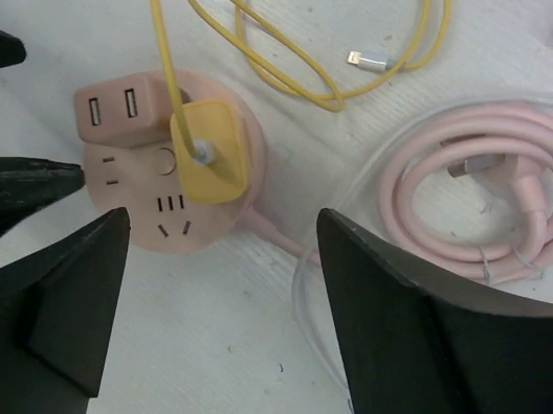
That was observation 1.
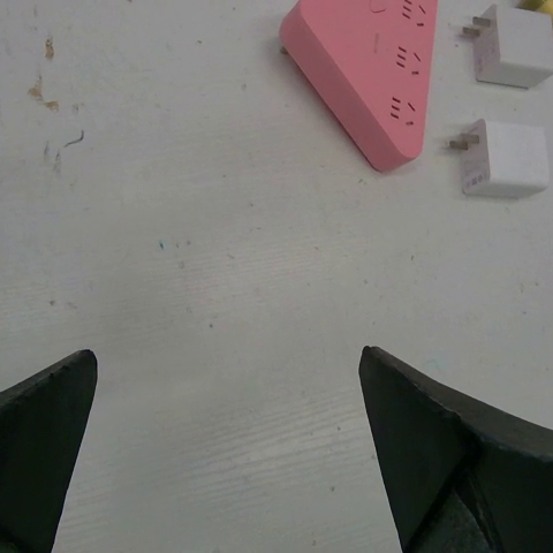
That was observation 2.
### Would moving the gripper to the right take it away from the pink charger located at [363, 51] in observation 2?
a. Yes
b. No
b.

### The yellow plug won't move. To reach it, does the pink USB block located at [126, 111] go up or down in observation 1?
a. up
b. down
b.

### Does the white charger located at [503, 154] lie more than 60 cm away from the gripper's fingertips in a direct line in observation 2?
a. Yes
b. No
b.

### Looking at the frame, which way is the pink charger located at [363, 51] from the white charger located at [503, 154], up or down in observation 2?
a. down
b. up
b.

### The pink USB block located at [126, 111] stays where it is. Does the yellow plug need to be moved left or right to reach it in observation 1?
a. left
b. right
a.

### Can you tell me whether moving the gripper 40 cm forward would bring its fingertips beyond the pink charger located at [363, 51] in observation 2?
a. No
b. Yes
b.

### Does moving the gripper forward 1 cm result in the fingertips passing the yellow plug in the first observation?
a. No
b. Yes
a.

